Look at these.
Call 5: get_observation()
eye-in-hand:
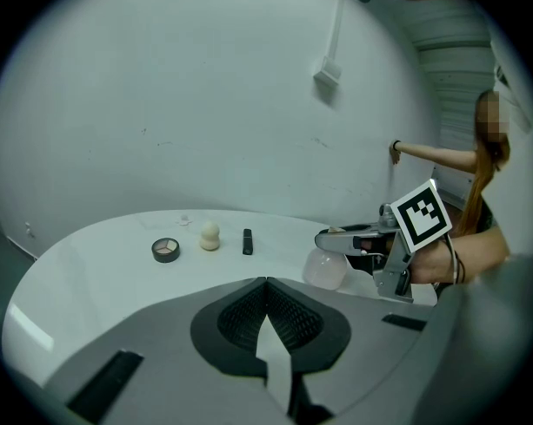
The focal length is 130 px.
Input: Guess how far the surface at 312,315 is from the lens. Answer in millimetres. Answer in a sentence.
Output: That's 58 mm.
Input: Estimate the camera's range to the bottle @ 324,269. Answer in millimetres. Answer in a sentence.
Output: Its depth is about 202 mm.
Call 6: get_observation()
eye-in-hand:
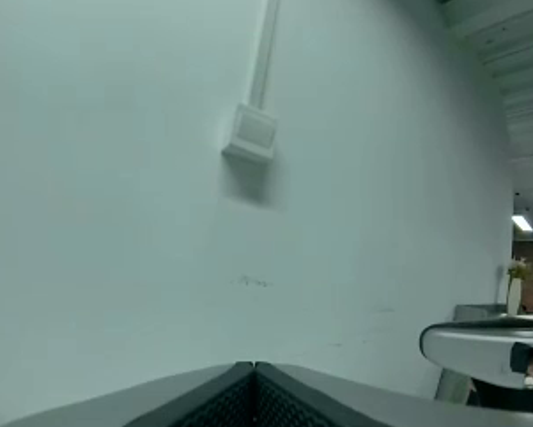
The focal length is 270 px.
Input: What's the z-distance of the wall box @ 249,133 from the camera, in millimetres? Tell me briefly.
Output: Roughly 453 mm.
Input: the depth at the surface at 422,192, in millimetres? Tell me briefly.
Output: 803 mm, roughly.
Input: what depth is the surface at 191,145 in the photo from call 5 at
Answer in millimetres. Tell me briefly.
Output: Maybe 333 mm.
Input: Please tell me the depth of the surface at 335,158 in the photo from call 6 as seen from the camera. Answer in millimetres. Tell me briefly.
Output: Looks like 611 mm.
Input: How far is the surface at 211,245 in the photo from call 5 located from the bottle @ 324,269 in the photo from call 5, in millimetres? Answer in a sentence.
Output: They're about 214 mm apart.
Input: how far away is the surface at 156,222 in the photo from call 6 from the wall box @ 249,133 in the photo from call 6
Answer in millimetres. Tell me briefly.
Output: Around 216 mm.
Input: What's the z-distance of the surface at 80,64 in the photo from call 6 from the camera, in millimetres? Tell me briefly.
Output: Around 355 mm.
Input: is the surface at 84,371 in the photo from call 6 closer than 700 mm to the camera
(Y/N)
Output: Y
